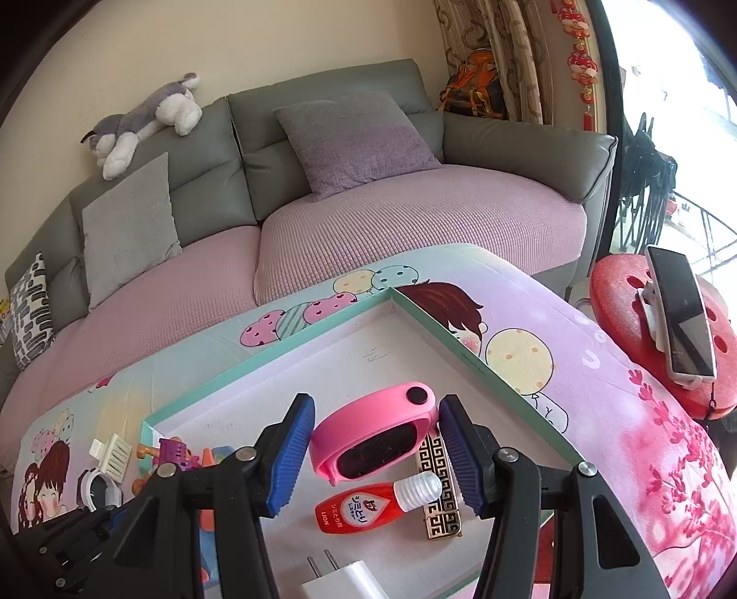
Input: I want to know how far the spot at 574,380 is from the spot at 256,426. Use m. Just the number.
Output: 0.266
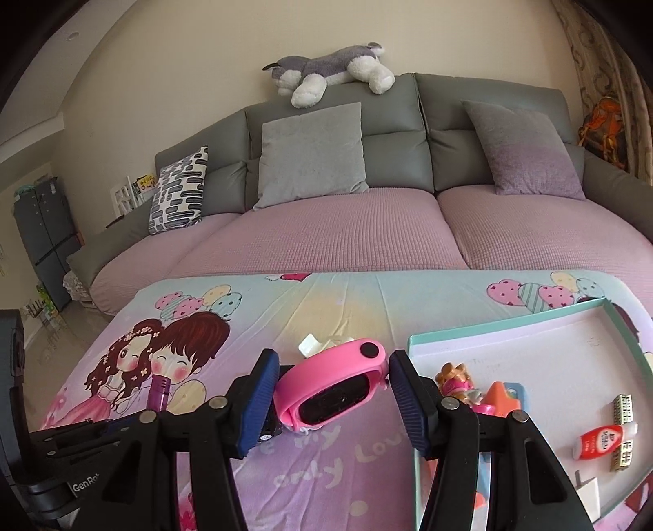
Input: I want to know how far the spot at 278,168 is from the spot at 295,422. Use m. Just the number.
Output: 0.837
